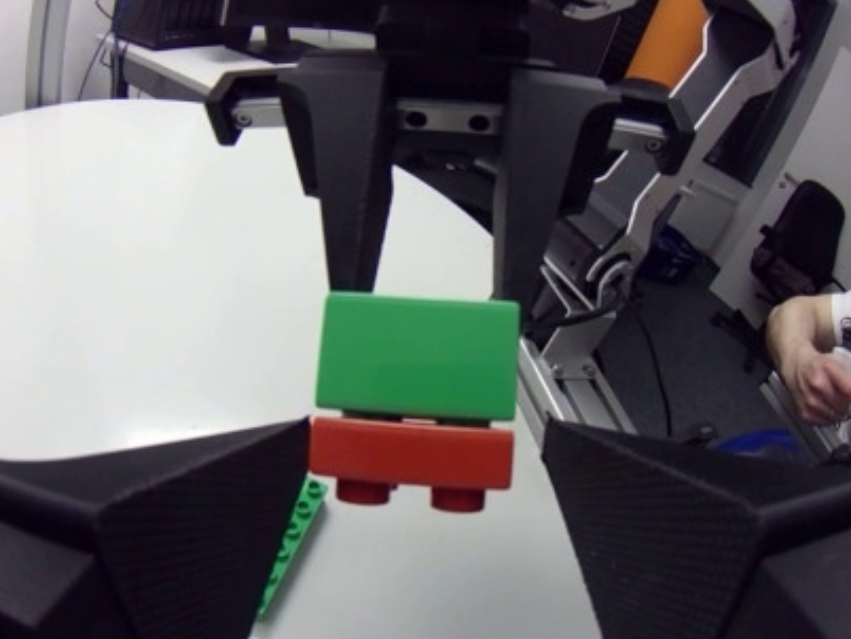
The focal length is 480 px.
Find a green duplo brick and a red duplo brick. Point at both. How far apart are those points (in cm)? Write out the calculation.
Green duplo brick: pixel (418, 356), depth ≈ 7.5 cm
Red duplo brick: pixel (411, 453), depth ≈ 7.3 cm
Gap across the image ≈ 1.5 cm
Depth gap = 7.5 − 7.3 = 0.2 cm
Total distance = √(gap across the image² + depth gap²) = √(1.5² + 0.2²) = 1.5 cm
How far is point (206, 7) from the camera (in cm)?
97.0
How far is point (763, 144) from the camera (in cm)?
267.7
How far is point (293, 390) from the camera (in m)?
0.347
